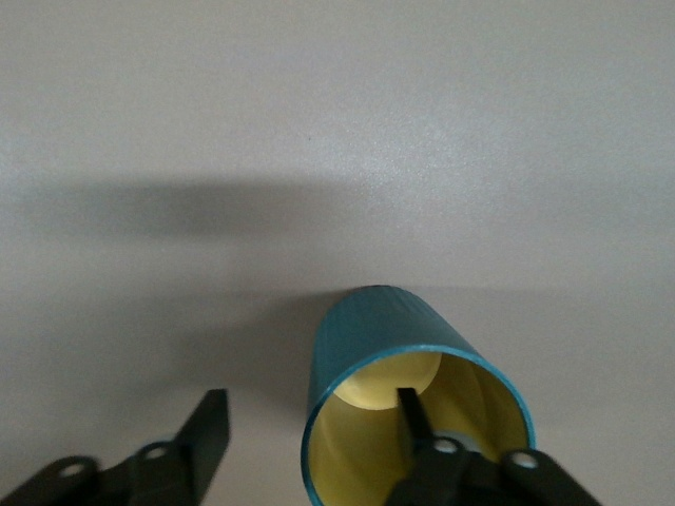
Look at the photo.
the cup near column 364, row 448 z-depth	7.9 inches.
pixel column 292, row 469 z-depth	9.7 inches.
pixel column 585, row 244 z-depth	9.0 inches.
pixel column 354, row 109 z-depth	8.3 inches.
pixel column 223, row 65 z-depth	8.1 inches.
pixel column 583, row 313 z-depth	9.3 inches.
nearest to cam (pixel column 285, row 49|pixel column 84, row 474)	Pixel column 84, row 474.
